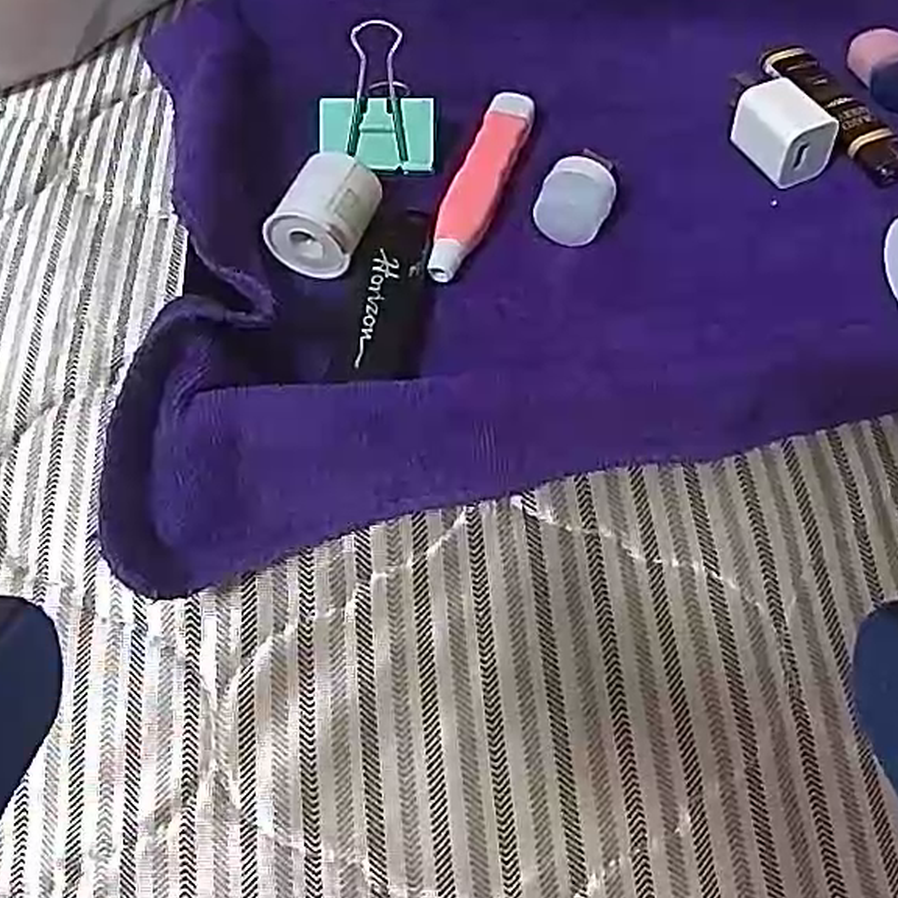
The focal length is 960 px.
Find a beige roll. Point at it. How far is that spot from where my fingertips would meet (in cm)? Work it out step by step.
Where the fingertips would meet: pixel (454, 581), depth ≈ 13.1 cm
Beige roll: pixel (323, 217), depth ≈ 29.0 cm
Forward = object depth - fingertip depth = 29.0 - 13.1 = 15.9 cm
Right of the fingertips ≈ -4.0 cm
Down from the fingertips ≈ -7.0 cm
Straight-line distance = √(forward² + right² + down²) = √(15.9² + (-4.0)² + (-7.0)²) = 17.8 cm
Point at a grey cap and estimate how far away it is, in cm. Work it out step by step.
Location: (574, 200)
Edges: (556, 243), (594, 158)
Size in pixels = √((594 - 556)² + (243 - 158)²) = 93 px
True size ≈ 3.1 cm
Distance from the camera = focal length × true size / size in pixels = 960 × 3.1 / 93 = 32.0 cm
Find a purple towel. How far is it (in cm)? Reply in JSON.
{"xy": [629, 373], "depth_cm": 24.7}
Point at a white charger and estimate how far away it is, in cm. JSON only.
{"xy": [784, 131], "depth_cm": 31.4}
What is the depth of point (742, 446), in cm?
26.8
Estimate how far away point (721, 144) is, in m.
0.346
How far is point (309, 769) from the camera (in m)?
0.220
